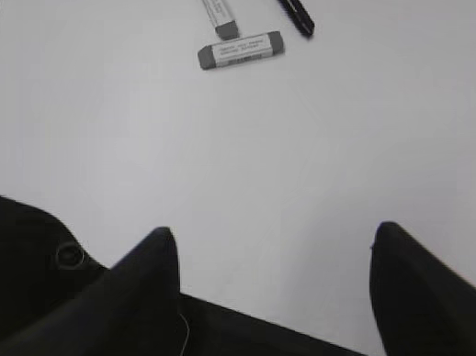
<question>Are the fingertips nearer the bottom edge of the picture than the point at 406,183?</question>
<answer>yes</answer>
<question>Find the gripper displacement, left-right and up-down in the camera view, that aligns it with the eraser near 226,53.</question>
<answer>0.034 m to the left, 0.010 m up</answer>
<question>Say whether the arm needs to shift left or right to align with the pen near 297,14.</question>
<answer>right</answer>
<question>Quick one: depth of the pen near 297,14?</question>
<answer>0.348 m</answer>
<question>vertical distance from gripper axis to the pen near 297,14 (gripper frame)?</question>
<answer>0.035 m up</answer>
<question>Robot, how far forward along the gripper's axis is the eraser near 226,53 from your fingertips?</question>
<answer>0.242 m</answer>
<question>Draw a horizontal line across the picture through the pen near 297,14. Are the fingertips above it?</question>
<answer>no</answer>
